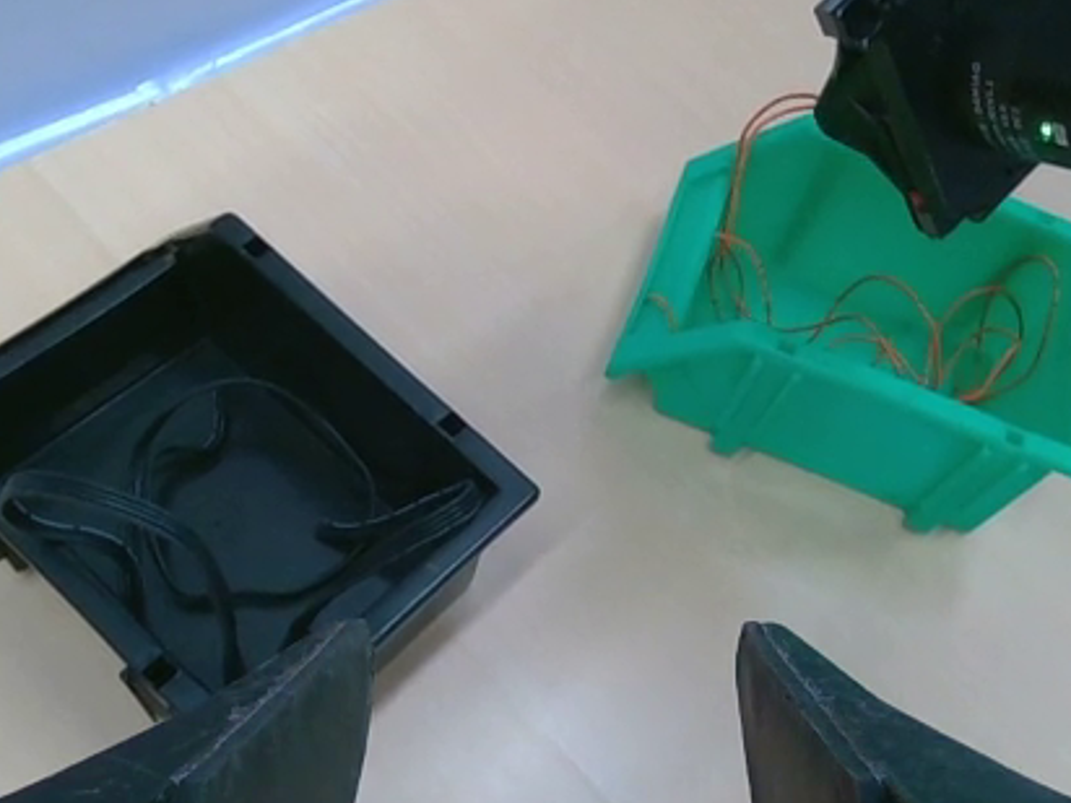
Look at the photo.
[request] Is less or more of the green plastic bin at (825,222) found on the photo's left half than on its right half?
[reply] less
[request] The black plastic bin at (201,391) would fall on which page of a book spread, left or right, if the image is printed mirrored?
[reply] right
